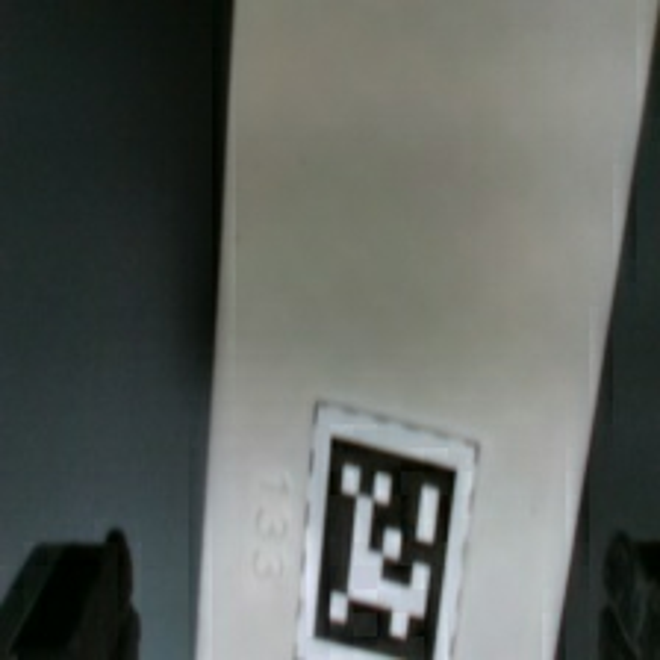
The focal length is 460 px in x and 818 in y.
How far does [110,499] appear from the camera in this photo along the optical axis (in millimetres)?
122
